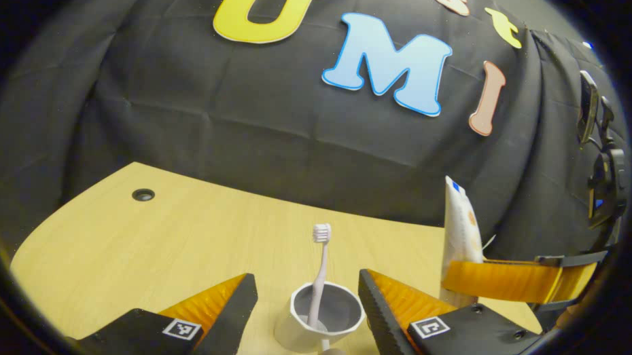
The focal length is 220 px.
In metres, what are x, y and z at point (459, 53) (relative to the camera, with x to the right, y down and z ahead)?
(0.576, -0.543, 0.577)

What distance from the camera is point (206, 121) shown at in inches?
24.81

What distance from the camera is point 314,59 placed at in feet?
1.929

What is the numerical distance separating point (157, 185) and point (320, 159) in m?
0.504

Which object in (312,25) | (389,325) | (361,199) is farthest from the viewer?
(361,199)

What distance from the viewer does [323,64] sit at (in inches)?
23.51

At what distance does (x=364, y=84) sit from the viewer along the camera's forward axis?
2.049 ft

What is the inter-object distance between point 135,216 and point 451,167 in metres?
0.966

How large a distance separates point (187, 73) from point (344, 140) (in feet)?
1.949

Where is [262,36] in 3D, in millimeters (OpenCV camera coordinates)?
(-164, -521, 553)

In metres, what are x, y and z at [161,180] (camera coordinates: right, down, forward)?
(-0.424, 0.011, 0.490)

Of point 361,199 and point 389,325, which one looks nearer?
point 389,325

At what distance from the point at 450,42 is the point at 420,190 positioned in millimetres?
692

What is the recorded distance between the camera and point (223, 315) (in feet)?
0.265

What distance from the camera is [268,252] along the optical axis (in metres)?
0.388

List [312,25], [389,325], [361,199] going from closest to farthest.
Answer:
[389,325]
[312,25]
[361,199]

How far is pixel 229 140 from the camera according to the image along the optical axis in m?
0.664

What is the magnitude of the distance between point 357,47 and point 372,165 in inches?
18.07

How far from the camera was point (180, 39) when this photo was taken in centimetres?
49.2

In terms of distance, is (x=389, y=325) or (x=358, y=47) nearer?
(x=389, y=325)

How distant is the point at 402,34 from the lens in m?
0.566

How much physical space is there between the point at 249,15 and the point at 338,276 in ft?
2.864

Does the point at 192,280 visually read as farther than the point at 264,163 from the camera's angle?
No
